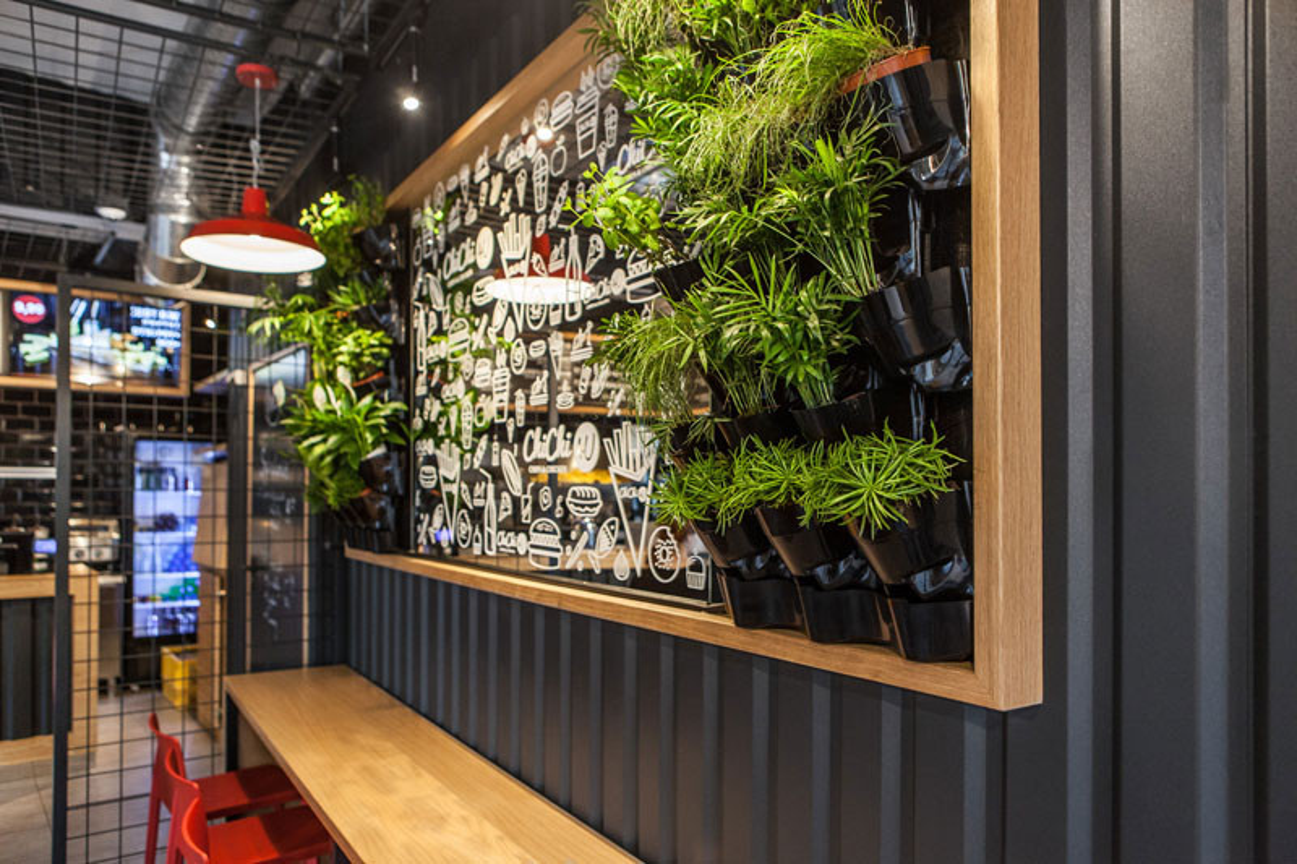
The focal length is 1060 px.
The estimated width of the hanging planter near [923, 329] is 16 centimetres.
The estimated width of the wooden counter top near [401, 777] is 36 centimetres.
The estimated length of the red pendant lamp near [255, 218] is 57 centimetres.
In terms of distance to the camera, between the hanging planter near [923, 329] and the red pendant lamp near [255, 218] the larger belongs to the red pendant lamp.
